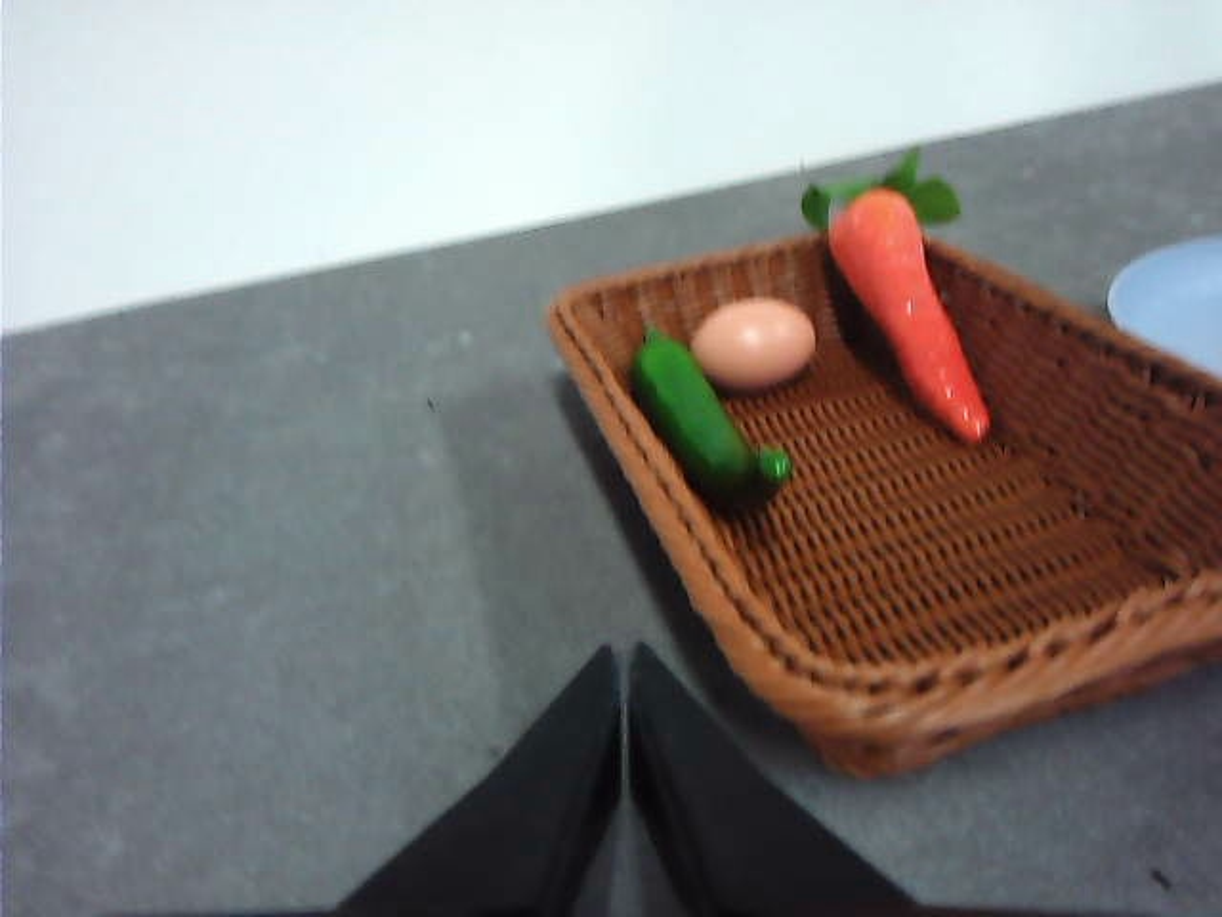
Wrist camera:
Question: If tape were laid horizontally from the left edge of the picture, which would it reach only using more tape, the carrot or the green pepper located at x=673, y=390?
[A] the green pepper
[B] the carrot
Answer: [B]

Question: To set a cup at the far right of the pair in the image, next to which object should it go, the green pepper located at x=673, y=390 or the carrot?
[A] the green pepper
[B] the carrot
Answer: [B]

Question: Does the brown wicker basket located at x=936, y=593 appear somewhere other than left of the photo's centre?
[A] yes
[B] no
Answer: [A]

